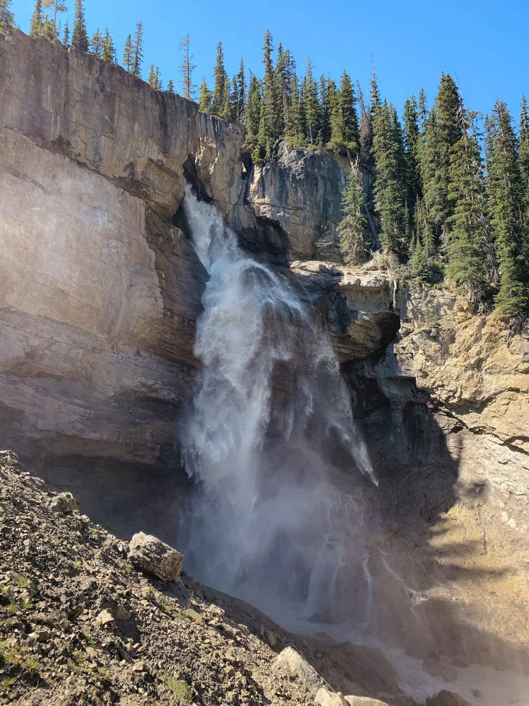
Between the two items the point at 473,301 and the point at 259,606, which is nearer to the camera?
the point at 259,606

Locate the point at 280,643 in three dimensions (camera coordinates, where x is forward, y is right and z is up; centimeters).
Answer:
(1505, 50, -909)

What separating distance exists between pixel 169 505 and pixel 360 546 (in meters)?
10.0

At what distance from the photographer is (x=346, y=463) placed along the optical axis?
29000 mm

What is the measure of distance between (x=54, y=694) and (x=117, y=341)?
18158 mm

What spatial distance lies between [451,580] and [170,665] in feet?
55.4

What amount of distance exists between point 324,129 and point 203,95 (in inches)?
470

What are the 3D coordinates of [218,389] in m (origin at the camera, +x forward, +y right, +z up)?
(27.38, -2.61, -2.10)

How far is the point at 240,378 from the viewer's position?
2802cm

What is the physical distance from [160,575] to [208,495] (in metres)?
13.2

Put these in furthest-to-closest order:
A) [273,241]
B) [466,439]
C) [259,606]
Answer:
[273,241]
[466,439]
[259,606]

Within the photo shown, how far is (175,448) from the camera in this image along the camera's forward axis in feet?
85.8

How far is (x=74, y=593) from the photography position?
9.41 metres

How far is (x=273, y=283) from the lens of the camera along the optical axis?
3075cm

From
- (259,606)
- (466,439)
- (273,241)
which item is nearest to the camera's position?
(259,606)

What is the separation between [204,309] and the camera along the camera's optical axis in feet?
90.1

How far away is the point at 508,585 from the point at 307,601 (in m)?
9.14

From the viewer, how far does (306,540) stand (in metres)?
25.3

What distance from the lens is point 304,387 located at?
2972cm

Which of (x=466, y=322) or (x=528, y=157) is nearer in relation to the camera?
(x=466, y=322)

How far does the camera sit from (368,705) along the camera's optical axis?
12.6 m

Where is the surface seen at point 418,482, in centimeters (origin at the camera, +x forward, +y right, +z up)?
(2653, 853, -713)

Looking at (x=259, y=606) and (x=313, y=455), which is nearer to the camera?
(x=259, y=606)
